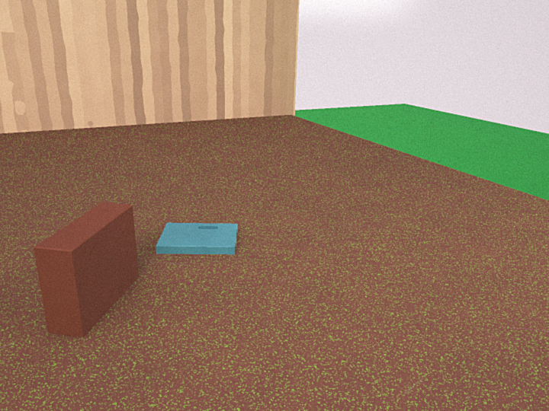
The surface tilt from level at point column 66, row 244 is 0 deg.
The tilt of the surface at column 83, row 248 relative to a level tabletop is 89 deg.
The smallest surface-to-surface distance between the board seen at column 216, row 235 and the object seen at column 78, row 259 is 50 mm.
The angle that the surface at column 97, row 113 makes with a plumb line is 0 deg.
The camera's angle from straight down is 69 deg.
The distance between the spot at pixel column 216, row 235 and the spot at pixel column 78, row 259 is 190 mm.
